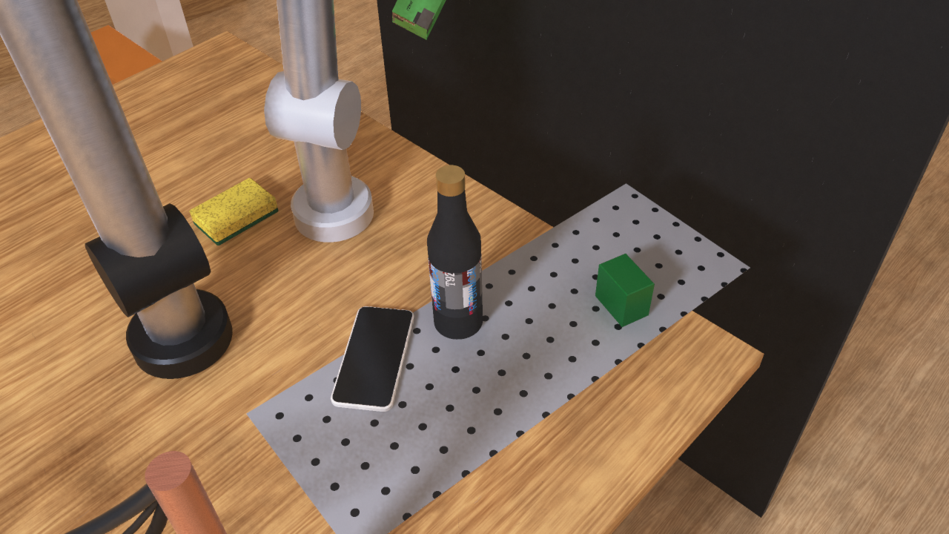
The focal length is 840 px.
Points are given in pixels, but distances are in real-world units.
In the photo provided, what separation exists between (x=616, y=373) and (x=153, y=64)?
1728 mm

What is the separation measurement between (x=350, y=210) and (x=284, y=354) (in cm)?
22.6

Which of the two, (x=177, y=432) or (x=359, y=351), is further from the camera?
(x=359, y=351)

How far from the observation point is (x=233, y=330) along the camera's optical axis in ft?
3.365

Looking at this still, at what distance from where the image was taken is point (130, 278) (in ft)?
2.833

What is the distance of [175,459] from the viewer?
520 millimetres

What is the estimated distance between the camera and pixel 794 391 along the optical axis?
1.515 metres

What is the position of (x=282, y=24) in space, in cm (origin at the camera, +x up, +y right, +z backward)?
(27.5, -21.7, -95.3)

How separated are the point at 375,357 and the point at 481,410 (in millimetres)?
142

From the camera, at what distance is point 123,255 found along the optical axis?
2.835ft

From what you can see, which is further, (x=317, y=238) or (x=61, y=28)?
(x=317, y=238)

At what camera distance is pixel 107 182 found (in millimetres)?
806

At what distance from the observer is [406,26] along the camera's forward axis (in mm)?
1384

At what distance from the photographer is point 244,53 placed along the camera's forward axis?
146.3 cm

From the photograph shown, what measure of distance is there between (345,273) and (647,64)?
61.0 cm

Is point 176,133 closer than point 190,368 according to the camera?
No

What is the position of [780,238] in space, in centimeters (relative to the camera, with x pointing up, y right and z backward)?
(4.6, 49.0, -134.5)
